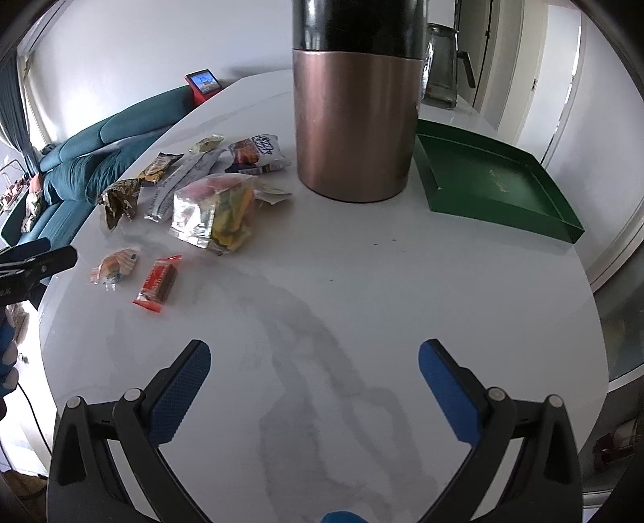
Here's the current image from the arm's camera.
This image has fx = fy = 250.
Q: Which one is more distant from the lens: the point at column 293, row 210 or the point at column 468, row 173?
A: point at column 468, row 173
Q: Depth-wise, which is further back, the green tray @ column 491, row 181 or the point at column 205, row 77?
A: point at column 205, row 77
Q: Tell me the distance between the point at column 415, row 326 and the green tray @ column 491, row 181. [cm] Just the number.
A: 29.1
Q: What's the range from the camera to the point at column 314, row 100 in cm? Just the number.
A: 19.1
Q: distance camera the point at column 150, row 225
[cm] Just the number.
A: 26.5
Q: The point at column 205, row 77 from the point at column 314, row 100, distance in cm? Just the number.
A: 102.1
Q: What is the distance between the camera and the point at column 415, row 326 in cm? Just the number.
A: 18.9
